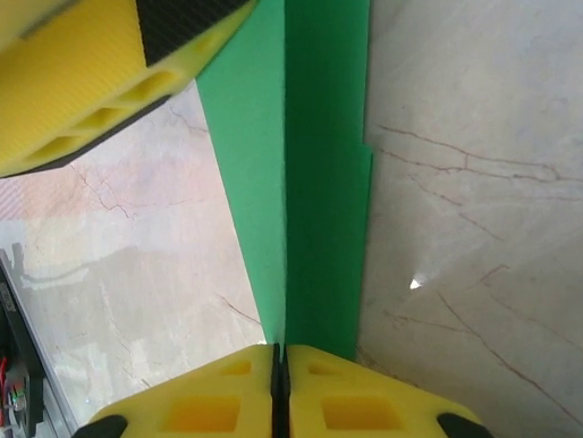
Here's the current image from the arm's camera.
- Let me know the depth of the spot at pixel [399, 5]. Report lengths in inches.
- About 3.0 in.
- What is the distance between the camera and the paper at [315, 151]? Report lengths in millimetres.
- The camera is 82 mm from the paper at [315, 151].
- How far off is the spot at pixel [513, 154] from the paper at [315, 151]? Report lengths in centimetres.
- The distance is about 3.2 cm.
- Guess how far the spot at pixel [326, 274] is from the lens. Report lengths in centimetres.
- Roughly 8.8 cm from the viewpoint.
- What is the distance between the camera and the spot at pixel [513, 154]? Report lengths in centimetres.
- Somewhere near 6.6 cm.
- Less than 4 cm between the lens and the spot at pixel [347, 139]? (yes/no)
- No.
